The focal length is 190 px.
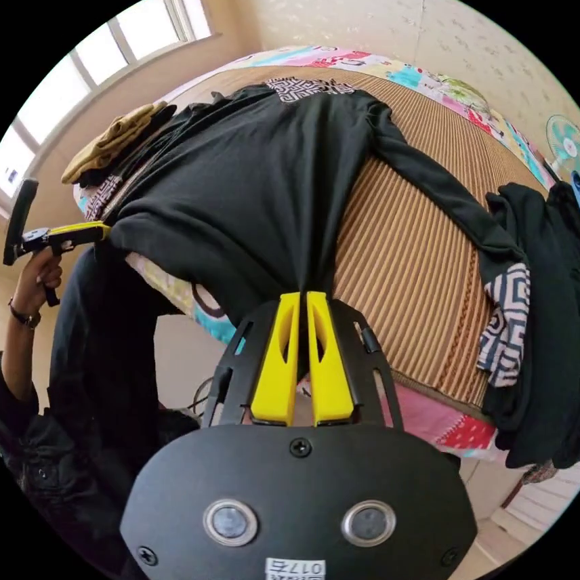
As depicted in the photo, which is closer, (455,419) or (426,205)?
(455,419)

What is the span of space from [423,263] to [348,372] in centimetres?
20.1

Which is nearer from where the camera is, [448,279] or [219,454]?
[219,454]

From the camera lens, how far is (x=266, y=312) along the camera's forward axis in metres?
0.10

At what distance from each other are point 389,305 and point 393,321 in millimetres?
18

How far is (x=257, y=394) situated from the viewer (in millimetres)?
63

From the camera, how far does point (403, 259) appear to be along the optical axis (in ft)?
0.66

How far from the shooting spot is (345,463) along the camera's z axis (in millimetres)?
36

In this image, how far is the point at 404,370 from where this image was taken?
166 millimetres

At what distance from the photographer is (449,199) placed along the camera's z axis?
20.1 cm

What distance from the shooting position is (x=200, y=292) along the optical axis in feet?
0.66

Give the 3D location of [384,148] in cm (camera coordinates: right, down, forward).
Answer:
(14.7, -23.1, 23.6)

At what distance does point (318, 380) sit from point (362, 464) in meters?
0.04

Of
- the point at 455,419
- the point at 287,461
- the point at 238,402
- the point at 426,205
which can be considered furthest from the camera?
the point at 426,205

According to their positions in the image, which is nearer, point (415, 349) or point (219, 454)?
point (219, 454)

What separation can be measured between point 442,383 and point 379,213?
8.77 inches

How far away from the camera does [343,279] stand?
19.9 cm

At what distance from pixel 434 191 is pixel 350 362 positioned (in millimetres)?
297

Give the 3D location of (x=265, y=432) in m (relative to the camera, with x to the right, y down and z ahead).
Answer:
(-0.008, 0.041, 0.046)

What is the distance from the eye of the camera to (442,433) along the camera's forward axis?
0.15 meters

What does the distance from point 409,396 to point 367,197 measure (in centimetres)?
25.2

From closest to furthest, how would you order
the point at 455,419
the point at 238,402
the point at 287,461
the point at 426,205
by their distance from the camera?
the point at 287,461 < the point at 238,402 < the point at 455,419 < the point at 426,205

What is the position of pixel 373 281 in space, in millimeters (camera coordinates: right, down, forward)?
(91, -10, 197)
